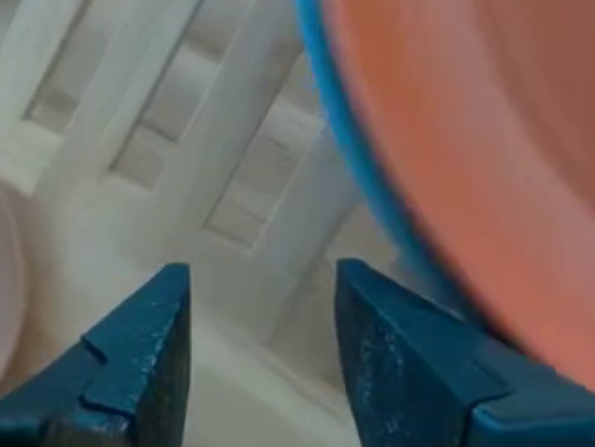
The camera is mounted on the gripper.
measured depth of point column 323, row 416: 0.31 m
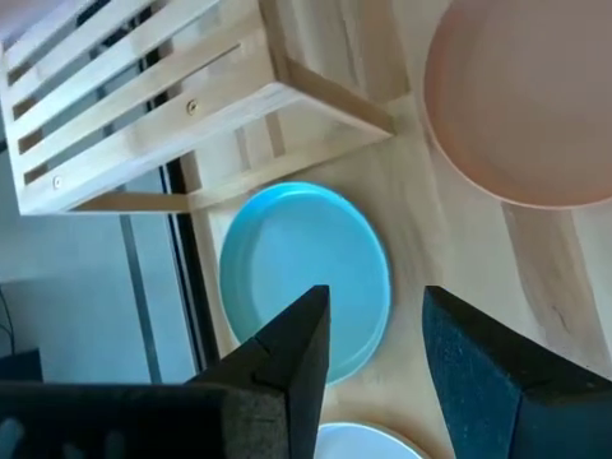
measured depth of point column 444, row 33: 0.30 m
